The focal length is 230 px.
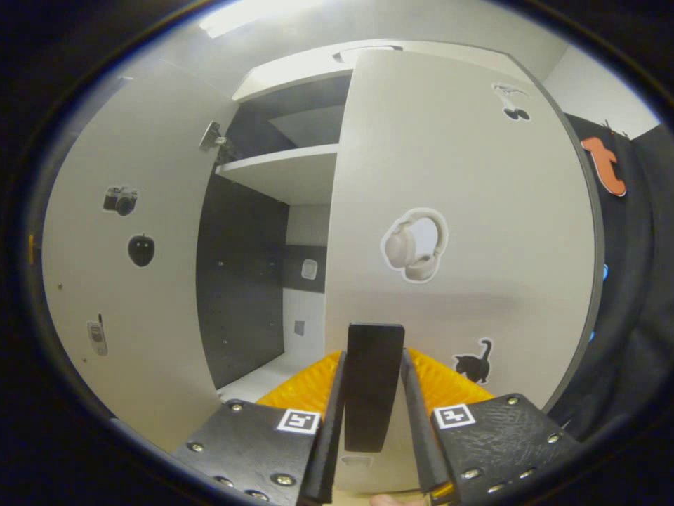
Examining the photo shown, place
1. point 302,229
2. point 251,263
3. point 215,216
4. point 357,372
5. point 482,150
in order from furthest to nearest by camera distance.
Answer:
1. point 302,229
2. point 251,263
3. point 215,216
4. point 482,150
5. point 357,372

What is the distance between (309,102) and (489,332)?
45.8 centimetres

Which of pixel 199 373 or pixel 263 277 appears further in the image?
pixel 263 277

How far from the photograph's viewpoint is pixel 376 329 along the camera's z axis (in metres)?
0.123

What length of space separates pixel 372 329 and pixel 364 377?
0.036 m

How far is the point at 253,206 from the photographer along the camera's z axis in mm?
438

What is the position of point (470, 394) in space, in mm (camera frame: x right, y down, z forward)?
(57, 73, 69)

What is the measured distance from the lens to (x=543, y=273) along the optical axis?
0.127 metres

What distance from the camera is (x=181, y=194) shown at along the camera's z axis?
0.257m

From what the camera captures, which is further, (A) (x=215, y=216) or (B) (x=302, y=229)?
(B) (x=302, y=229)

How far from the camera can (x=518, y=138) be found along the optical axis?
0.449 ft

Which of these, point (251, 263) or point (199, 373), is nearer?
point (199, 373)

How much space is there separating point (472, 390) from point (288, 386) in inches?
3.51

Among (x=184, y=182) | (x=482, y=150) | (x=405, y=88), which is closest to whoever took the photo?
(x=482, y=150)

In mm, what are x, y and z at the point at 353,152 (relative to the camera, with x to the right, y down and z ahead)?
(12, -98, 175)

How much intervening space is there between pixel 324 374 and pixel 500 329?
139mm

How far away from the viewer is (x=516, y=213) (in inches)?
5.39

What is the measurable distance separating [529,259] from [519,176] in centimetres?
8.3

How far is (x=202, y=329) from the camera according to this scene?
31.1 centimetres

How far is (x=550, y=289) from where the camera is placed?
12.3 cm

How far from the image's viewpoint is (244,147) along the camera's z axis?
0.364m

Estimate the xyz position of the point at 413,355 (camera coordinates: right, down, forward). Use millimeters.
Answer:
(47, 74, 122)

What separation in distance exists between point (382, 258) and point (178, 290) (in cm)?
29.1
